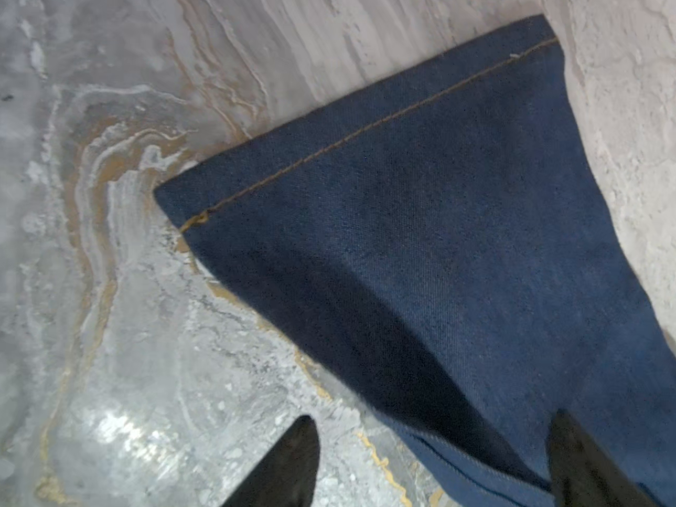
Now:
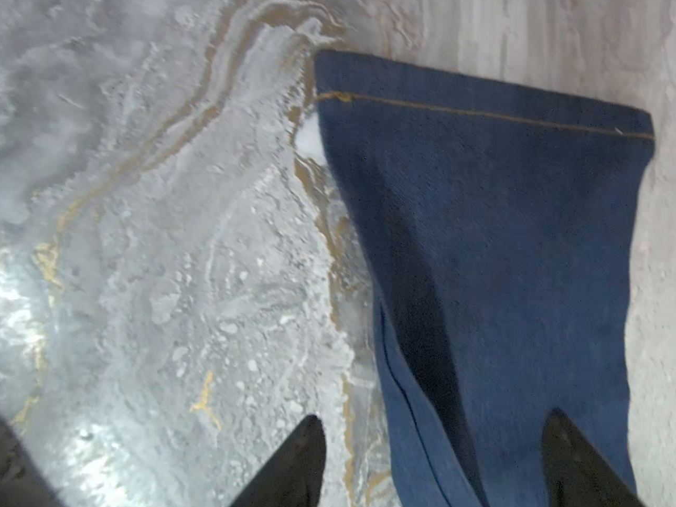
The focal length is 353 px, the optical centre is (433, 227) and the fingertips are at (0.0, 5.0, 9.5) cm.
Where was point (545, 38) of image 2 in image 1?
[390, 9]
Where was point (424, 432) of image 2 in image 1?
[446, 455]
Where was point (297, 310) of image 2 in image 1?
[286, 405]
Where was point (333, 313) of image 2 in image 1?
[320, 389]
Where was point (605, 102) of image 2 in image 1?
[484, 35]
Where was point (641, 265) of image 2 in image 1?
[607, 167]
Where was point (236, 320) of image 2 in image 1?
[237, 444]
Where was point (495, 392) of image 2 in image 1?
[504, 377]
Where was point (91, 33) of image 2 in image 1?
out of view
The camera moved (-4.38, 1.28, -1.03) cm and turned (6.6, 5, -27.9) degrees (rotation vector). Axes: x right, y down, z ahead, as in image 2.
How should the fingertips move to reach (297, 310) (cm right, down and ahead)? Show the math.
Same point in image 1: (286, 405)
Lens distortion: small
Without the rotation = (286, 405) rotated by (-6.6, -5, 27.9) degrees = (155, 359)
Parallax in x = 155 - 297 = -142 px
Pixels from centre = 155 - 433 = -278 px
Depth = (focal length · move right - pixels from centre · move ahead) / parallax = (353 · (-4.38) - (-278) · (-1.03)) / (-142) = (-1546.14 - 286.34) / (-142) = -1832.48 / (-142) = 12.9 cm
Right of the camera ≈ -5.0 cm
Down from the camera ≈ 2.9 cm
From the fingertips = (right, down, depth) - fingertips = (-5.0, 2.9, 12.9) - (0.0, 5.0, 9.5) = (-5.0, -2.1, 3.4) cm
Is that point where the fingertips would close? no
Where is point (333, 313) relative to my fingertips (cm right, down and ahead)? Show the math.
Same point in image 1: (320, 389)
Lens distortion: small
Without the rotation = (320, 389) rotated by (-6.6, -5, 27.9) degrees = (199, 359)
Parallax in x = 199 - 333 = -134 px
Pixels from centre = 199 - 433 = -234 px
Depth = (focal length · move right - pixels from centre · move ahead) / parallax = (353 · (-4.38) - (-234) · (-1.03)) / (-134) = (-1546.14 - 241.02) / (-134) = -1787.16 / (-134) = 13.3 cm
Right of the camera ≈ -3.8 cm
Down from the camera ≈ 3.1 cm
From the fingertips = (right, down, depth) - fingertips = (-3.8, 3.1, 13.3) - (0.0, 5.0, 9.5) = (-3.8, -1.9, 3.8) cm
Is that point where the fingertips would close? no
